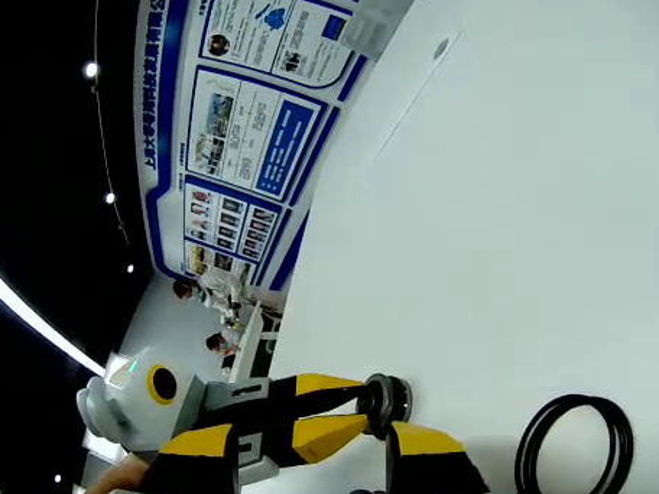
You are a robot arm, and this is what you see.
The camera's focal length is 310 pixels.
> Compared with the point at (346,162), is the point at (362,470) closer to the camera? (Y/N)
Y
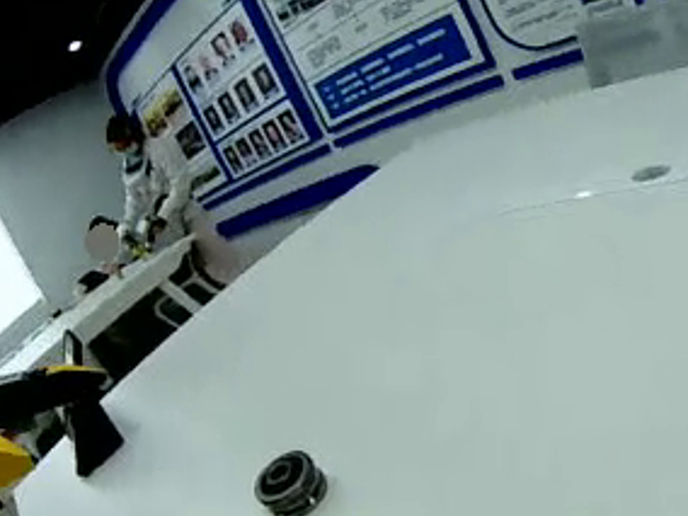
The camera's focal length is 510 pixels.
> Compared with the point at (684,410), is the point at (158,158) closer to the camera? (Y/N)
N
